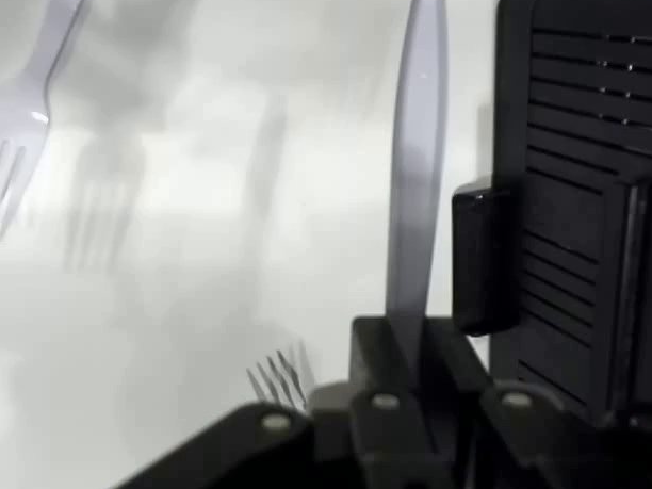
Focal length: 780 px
Q: How do the pale fork at column 26, row 102 and the black rack at column 563, row 197 compare, which is closer to the camera?
A: pale fork
Q: I need the depth offset of the spot at column 197, row 331 relative to the spot at column 248, row 424, please. (Unit: m)
A: 0.223
Q: Distance, the spot at column 298, row 420 to the pale fork at column 26, row 102, in m?
A: 0.210
Q: So how far away from us is the spot at column 0, row 246 in this picture, in m?
A: 0.292
Q: Would you say the spot at column 298, row 420 is behind the spot at column 256, row 182, depth-wise, from the camera's view?
A: Nope.
Q: From this vantage point, how far off is the spot at column 299, row 108, in m?
A: 0.332
